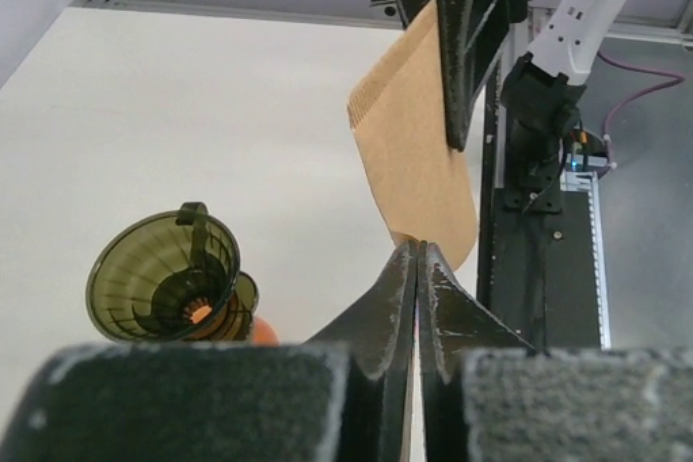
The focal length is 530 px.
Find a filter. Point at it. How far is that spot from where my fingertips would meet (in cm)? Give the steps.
Where the fingertips would meet: at (417, 252), depth ~ 14.9 cm
Filter: at (167, 281), depth ~ 41.9 cm
Ahead = object depth - fingertip depth = 41.9 - 14.9 = 27.0 cm
Right of the fingertips ~ -20.2 cm
Down from the fingertips ~ 5.5 cm
Total distance = sqrt(ahead**2 + right**2 + down**2) = sqrt(27.0**2 + (-20.2)**2 + 5.5**2) = 34.2 cm
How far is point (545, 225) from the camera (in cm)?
63.6
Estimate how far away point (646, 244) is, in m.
0.63
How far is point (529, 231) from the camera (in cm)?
63.1
